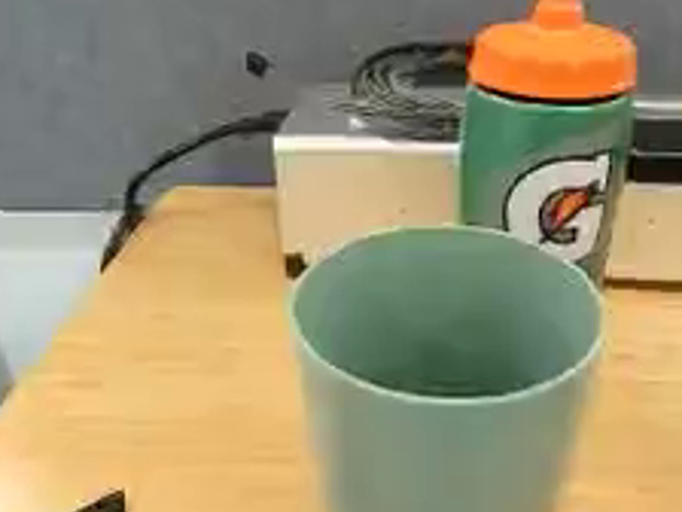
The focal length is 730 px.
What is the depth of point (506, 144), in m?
0.308
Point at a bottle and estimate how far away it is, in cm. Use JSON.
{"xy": [552, 80], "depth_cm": 28.9}
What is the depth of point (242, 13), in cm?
63.4
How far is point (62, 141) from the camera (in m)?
0.697
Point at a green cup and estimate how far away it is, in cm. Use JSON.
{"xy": [449, 339], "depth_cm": 26.1}
